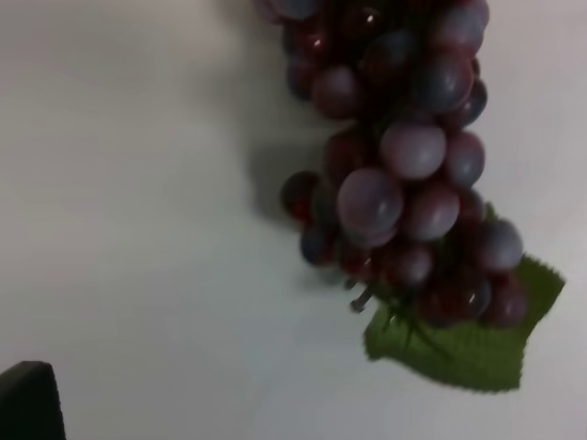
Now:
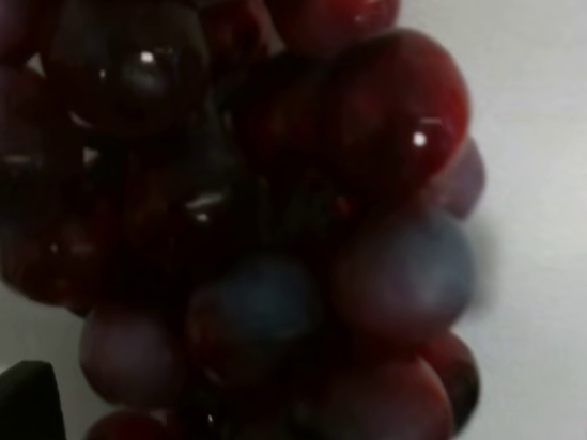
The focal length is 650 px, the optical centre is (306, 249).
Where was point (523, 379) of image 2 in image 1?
[508, 183]
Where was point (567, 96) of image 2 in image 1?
[518, 10]
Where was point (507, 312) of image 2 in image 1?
[495, 137]
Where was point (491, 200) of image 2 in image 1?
[482, 68]
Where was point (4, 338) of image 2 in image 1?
[227, 142]
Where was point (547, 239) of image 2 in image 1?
[515, 92]
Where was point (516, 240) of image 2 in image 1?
[498, 92]
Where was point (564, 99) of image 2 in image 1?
[517, 12]
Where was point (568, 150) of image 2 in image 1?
[522, 39]
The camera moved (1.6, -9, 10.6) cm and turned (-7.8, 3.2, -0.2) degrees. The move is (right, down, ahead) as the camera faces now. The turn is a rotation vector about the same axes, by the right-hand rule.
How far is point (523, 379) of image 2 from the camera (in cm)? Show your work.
Same point in image 1: (508, 183)
Lens distortion: small
Corrected for the turn = (508, 183) rotated by (7.8, -3.2, 0.2) degrees = (473, 94)
Disparity in y = 94 - 379 = -285 px
Pixels from centre = 94 - 249 = -155 px
Depth = (focal length × move down - pixels from centre × move ahead) / disparity = (650 × (-9) - (-155) × 10.6) / (-285) = (-5850 - (-1643)) / (-285) = -4207 / (-285) = 14.8 cm
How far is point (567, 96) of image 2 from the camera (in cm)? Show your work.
Same point in image 1: (518, 10)
Lens distortion: small
Corrected for the turn = (518, 10) rotated by (7.8, -3.2, 0.2) degrees = (491, -90)
Disparity in y = -90 - 96 = -186 px
Pixels from centre = -90 - 249 = -339 px
Depth = (focal length × move down - pixels from centre × move ahead) / disparity = (650 × (-9) - (-339) × 10.6) / (-186) = (-5850 - (-3593.4)) / (-186) = -2256.6 / (-186) = 12.1 cm
